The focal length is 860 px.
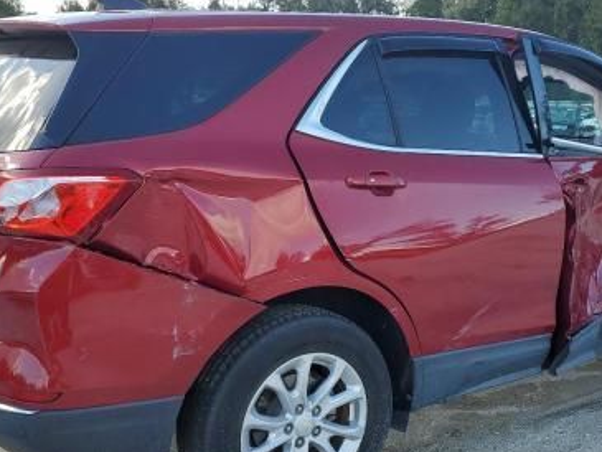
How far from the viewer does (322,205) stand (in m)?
2.99

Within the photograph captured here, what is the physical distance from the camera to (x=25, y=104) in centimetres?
286

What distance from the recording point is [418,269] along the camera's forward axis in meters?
3.26

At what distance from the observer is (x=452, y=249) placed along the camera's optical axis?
3346 mm

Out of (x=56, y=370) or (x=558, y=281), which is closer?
(x=56, y=370)

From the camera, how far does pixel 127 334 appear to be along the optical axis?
2.67 m

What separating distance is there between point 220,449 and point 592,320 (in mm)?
2007

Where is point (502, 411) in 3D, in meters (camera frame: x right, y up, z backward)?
(1.02, -0.94, -4.24)

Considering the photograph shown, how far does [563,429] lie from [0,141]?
9.08 ft

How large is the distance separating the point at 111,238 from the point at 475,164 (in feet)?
5.09

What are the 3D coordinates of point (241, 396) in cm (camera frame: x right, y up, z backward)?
(-20, -57, -287)

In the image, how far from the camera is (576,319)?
388 cm

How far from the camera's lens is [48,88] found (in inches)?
112

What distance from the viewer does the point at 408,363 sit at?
3355mm

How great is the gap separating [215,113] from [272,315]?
71cm

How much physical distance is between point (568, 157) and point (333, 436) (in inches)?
64.9

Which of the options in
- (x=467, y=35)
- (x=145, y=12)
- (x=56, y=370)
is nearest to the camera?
(x=56, y=370)

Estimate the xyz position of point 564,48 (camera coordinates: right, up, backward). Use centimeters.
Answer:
(125, 84, -407)

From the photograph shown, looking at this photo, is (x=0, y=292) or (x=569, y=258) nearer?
(x=0, y=292)

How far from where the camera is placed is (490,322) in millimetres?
3551

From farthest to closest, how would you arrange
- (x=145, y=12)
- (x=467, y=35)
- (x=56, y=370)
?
1. (x=467, y=35)
2. (x=145, y=12)
3. (x=56, y=370)

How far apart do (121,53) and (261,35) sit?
1.71 feet

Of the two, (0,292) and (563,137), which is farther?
(563,137)
